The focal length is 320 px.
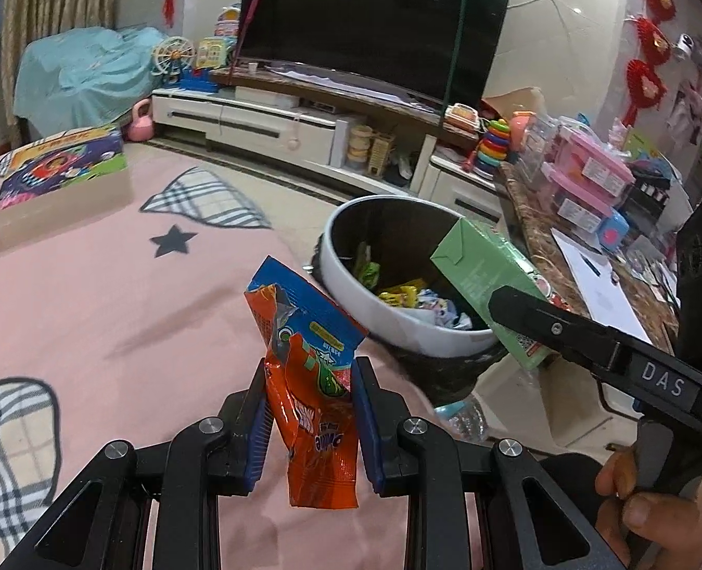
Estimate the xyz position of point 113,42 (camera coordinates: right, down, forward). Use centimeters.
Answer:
(-136.5, -149.7, 110.6)

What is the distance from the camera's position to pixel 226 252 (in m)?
0.267

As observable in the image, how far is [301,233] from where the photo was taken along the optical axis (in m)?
1.141

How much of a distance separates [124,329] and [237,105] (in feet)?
4.671

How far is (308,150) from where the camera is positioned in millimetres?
1296

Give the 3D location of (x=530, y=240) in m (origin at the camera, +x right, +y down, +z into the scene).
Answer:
(0.329, -0.079, 0.517)

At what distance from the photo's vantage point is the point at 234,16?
4.021 feet

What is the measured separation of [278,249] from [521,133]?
110.6cm

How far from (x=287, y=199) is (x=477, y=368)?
46.44 inches

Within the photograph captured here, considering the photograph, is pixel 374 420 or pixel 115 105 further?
pixel 115 105

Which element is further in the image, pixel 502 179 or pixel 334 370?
pixel 502 179

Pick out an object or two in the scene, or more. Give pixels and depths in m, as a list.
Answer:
- marble counter (556,266): 0.461 m
- pink tablecloth (67,318): 0.174 m
- carton (487,281): 0.151 m
- colourful flat box (62,171): 0.235 m

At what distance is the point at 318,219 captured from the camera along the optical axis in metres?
1.217

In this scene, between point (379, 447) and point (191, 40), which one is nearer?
point (379, 447)

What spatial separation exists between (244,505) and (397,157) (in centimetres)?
146.7

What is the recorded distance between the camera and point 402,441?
7.6cm

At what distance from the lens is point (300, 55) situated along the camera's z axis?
3.935ft

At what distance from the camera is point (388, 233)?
379 mm
